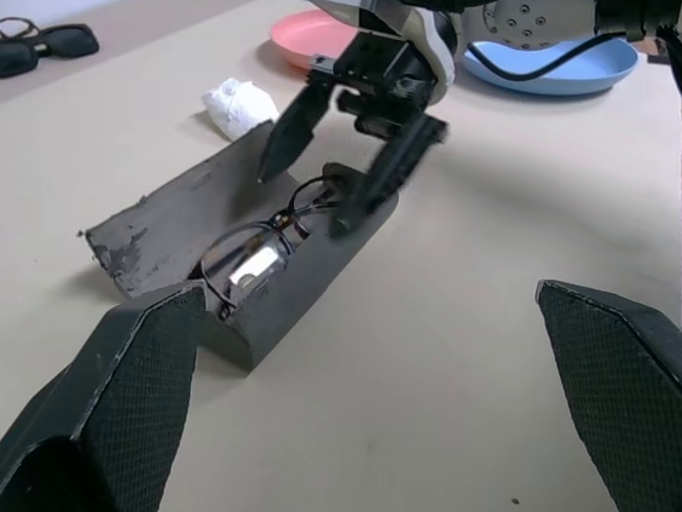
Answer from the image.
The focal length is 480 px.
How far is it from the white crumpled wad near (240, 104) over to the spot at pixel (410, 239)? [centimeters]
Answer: Close to 20.5 centimetres.
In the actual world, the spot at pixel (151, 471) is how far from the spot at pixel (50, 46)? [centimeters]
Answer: roughly 63.5 centimetres
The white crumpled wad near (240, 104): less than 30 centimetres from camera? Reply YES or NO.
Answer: NO
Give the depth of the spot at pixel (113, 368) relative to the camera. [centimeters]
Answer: I'd say 6.3 centimetres.
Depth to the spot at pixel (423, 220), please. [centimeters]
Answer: Roughly 32.0 centimetres.
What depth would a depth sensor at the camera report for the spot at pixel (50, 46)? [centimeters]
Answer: About 54.8 centimetres.
